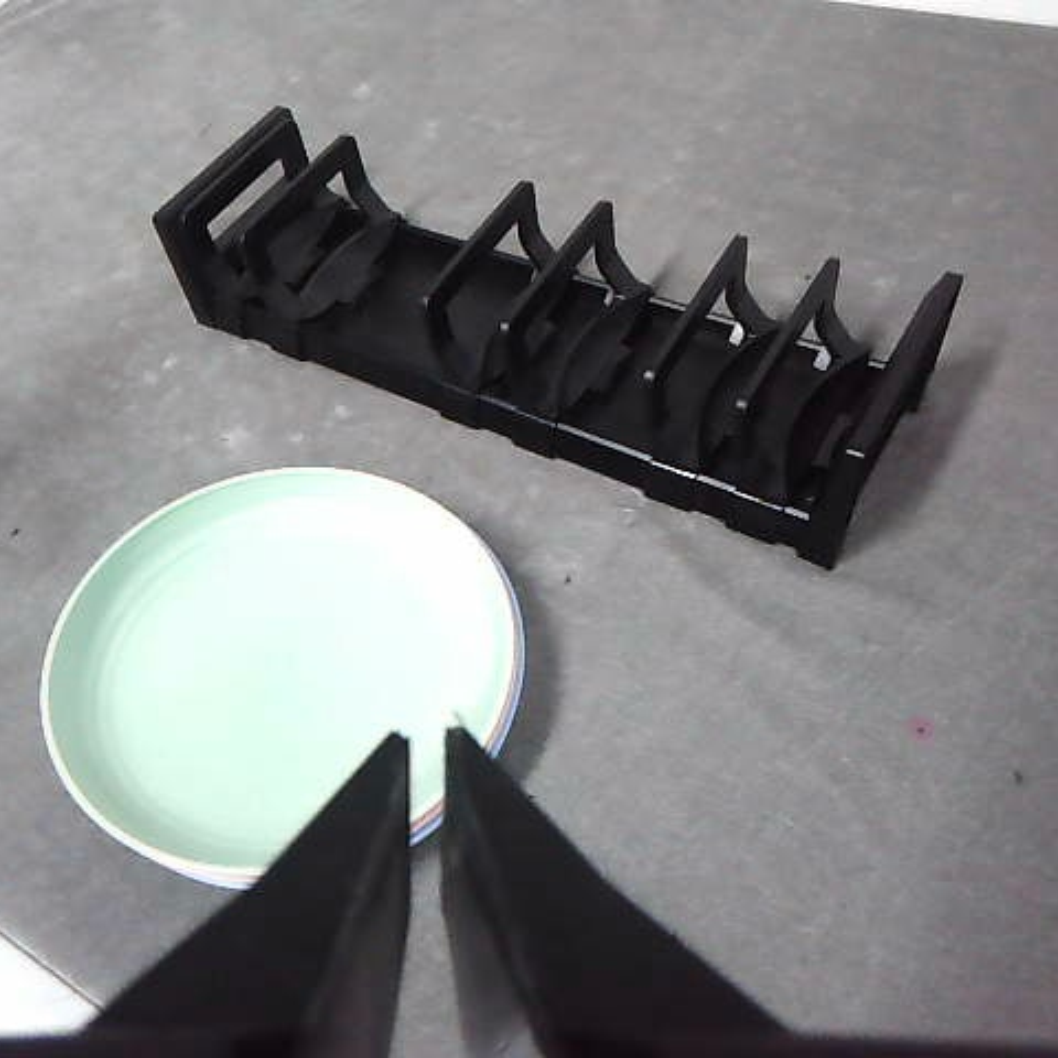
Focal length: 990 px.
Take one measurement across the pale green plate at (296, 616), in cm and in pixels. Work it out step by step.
Physical size ≈ 21.0 cm
Edges: (44, 733), (517, 607)
Apparent size = √((517 - 44)² + (733 - 607)²) = 489 px
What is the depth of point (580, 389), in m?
0.515
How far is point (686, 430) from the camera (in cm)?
47.6
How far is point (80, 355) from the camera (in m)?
0.625
